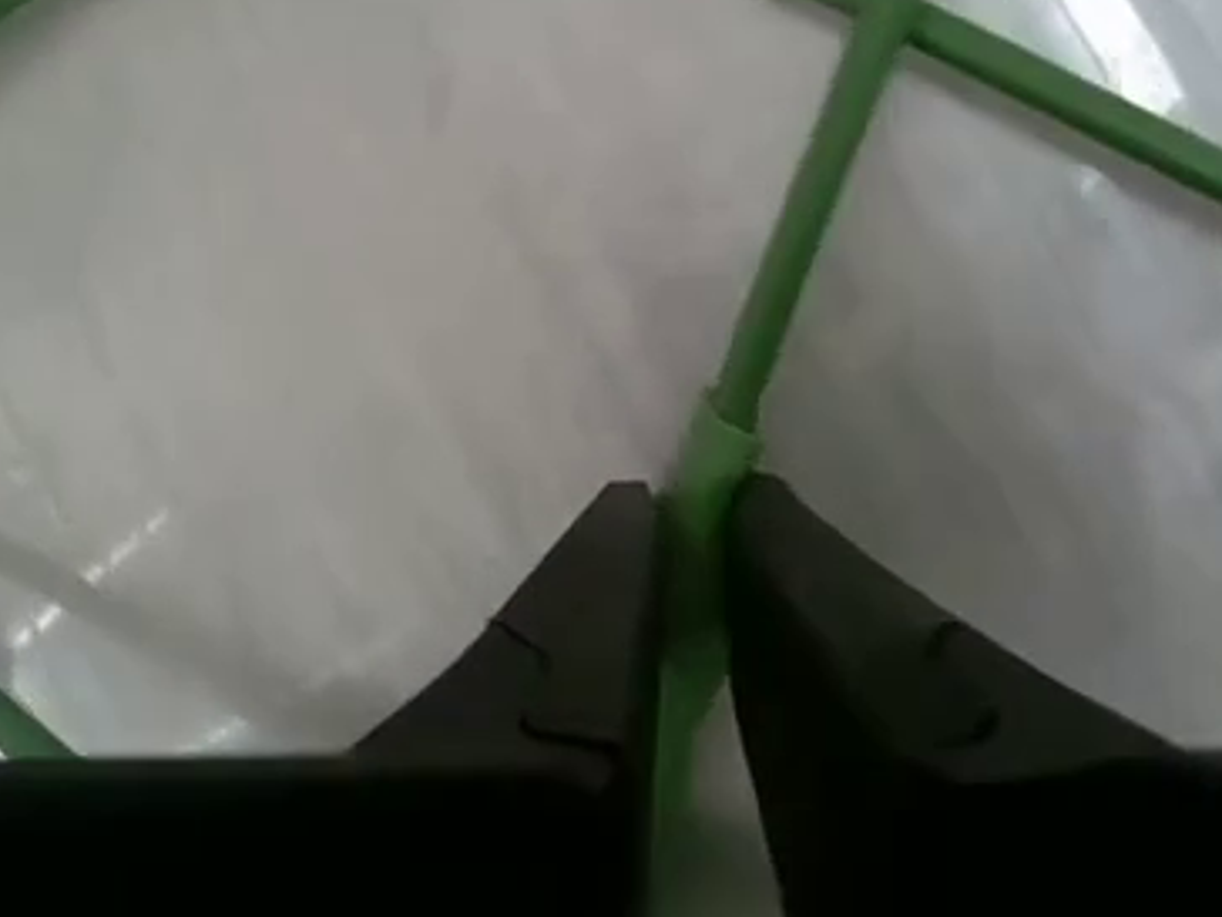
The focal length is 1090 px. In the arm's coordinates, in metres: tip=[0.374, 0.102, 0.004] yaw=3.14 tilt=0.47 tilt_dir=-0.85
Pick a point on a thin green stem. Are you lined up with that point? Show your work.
Thin green stem: at (740, 411)
Spot straight below the gripper: (708, 518)
Gap right in the image ≈ 0.005 m
Gap up in the image ≈ 0.012 m
Image right, in the arm's axes = (cos(yaw), sin(yaw)) = (cos(3.14), sin(3.14)) = (-1.000, 0.002)
Image up, in the arm's axes = (-sin(yaw), cos(yaw)) = (-0.002, -1.000)
Move = gap right × image right + gap up × image up = 0.005 × (-1.000, 0.002) + 0.012 × (-0.002, -1.000) = (-0.005, -0.012) m
Goal = tip + move = (0.374, 0.102) + (-0.005, -0.012) = (0.369, 0.090) m
Distance to move = √((-0.005)² + (-0.012)²) = 0.013 m
Lined up (within 0.02 m)? 0.013 < 0.02, so yes
